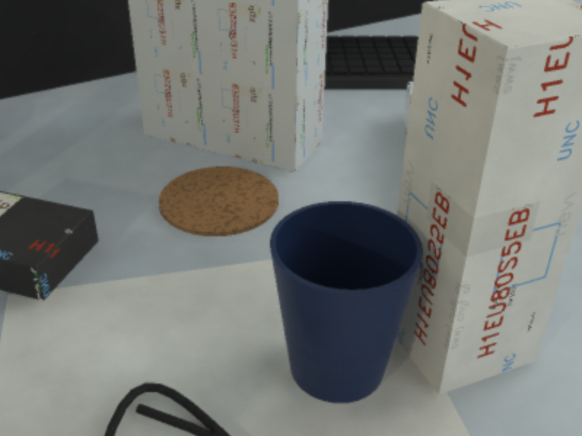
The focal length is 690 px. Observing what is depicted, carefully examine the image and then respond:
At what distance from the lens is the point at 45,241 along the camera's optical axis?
0.468 metres

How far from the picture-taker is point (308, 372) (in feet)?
1.267

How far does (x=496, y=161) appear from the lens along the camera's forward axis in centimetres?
31.4

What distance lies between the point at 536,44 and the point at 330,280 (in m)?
0.190

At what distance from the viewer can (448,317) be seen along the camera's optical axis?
0.372 metres

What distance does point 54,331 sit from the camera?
43.9 cm

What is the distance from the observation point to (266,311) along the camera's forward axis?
458 mm

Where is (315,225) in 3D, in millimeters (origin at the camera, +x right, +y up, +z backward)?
(14, -4, -399)

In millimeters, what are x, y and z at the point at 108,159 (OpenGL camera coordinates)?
(-165, 53, -619)

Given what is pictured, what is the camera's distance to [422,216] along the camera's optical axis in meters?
0.374

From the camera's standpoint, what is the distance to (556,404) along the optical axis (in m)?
0.399

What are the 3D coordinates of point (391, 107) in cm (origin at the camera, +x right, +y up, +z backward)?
(10.5, 11.5, -71.4)

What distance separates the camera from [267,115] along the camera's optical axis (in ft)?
1.917
